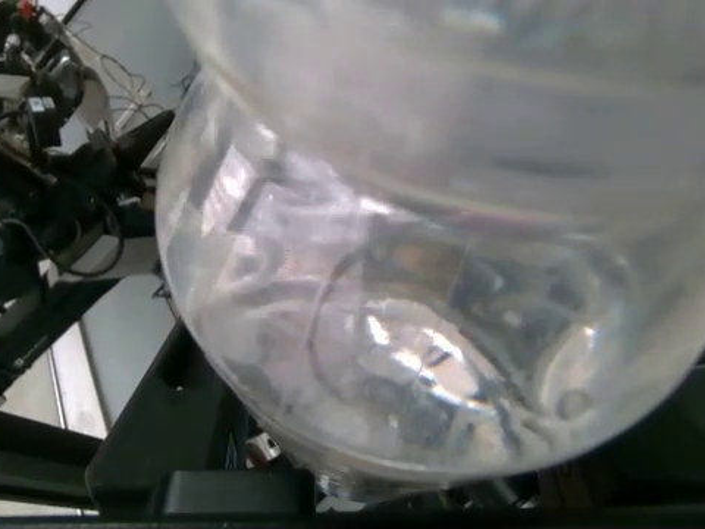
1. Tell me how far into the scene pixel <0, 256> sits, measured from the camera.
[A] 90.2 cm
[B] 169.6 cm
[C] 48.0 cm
[C] 48.0 cm
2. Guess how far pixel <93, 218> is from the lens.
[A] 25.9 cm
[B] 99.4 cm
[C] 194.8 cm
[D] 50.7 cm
[D] 50.7 cm
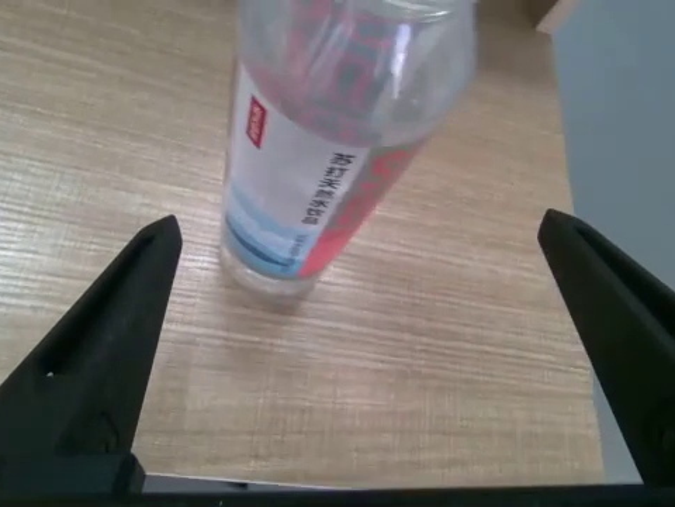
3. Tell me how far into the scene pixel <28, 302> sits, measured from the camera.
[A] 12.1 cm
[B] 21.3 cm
[B] 21.3 cm
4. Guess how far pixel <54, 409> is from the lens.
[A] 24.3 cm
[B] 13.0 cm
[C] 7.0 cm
[C] 7.0 cm
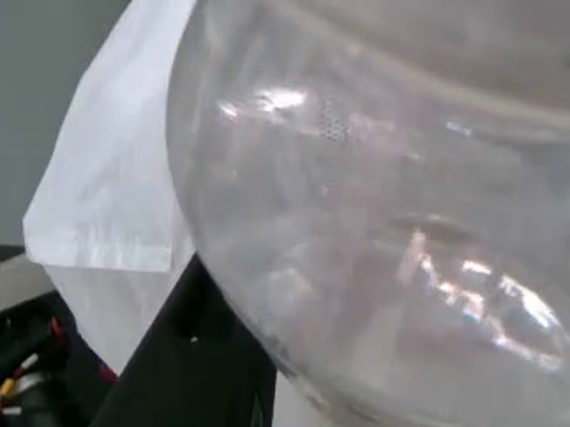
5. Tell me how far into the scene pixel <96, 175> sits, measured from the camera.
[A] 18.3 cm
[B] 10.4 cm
[A] 18.3 cm
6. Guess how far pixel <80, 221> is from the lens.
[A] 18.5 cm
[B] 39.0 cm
[A] 18.5 cm
